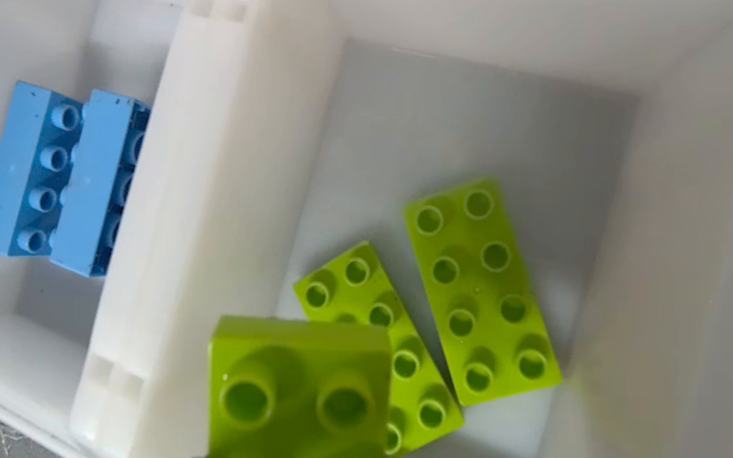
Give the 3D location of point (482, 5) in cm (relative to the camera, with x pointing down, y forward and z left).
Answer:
(-5.6, 13.3, -2.9)

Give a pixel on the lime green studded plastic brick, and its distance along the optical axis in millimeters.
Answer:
(300, 449), 82 millimeters

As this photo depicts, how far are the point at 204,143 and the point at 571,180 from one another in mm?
119

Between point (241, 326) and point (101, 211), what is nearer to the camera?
point (241, 326)

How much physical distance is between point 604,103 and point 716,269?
85 millimetres

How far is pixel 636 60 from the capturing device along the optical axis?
0.473 ft

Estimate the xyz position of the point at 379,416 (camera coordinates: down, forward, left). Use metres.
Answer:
(0.029, 0.083, -0.001)

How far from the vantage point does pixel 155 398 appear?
0.11m

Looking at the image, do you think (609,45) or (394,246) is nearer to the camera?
(609,45)

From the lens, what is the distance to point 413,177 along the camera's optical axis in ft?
0.58

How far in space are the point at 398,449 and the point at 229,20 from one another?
0.433 feet

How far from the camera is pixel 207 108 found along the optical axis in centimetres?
11.1

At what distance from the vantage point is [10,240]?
170 mm

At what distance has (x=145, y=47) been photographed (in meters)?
0.20

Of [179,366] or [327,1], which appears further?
[327,1]

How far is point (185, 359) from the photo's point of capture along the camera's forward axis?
12.0cm

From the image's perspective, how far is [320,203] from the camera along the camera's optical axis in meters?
0.18
